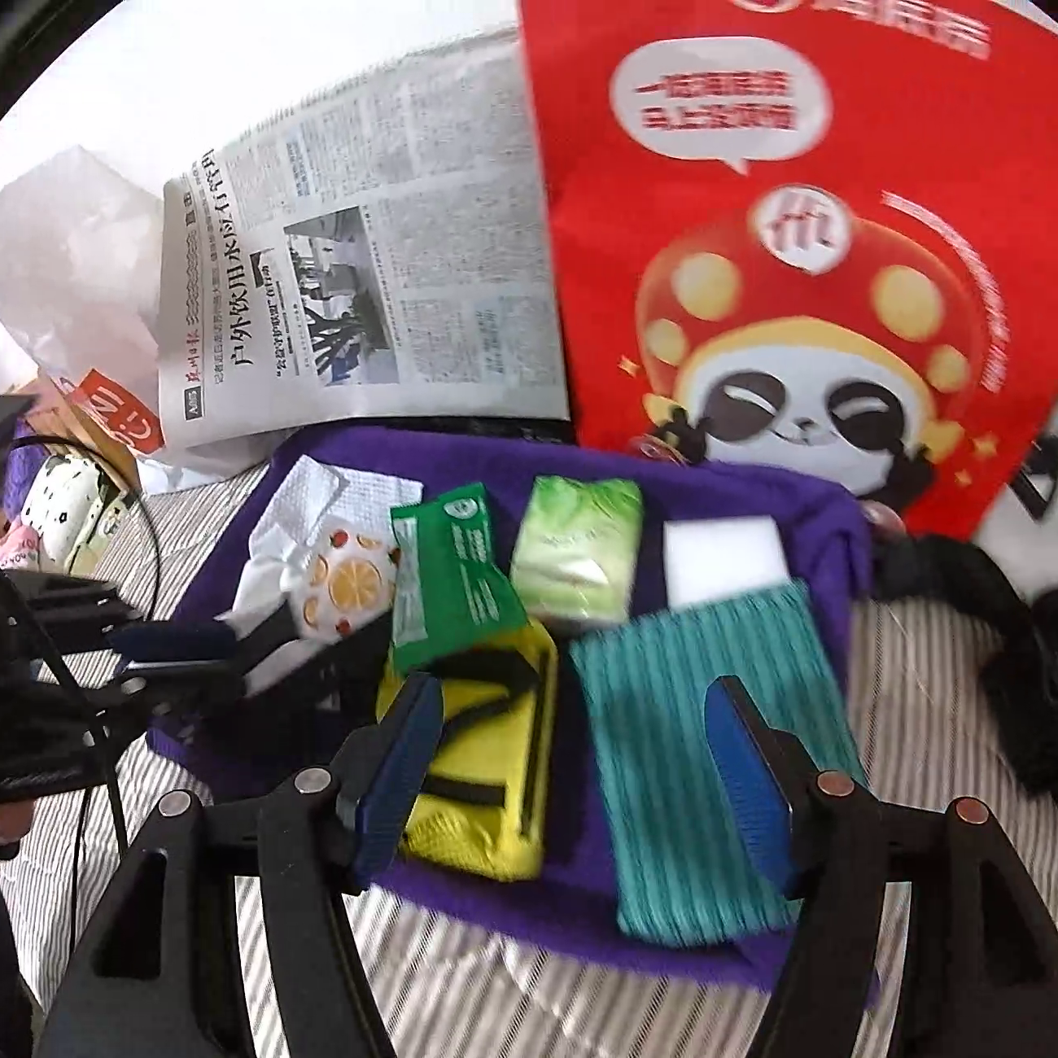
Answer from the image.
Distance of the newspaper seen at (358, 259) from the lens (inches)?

8 inches.

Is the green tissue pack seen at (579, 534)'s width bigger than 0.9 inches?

Yes.

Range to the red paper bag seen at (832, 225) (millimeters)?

131 millimeters.

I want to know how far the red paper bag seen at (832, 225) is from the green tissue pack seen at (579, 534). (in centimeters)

16 centimeters.

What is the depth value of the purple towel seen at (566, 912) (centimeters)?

14 centimeters.

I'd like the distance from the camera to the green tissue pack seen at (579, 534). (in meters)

0.22 meters.

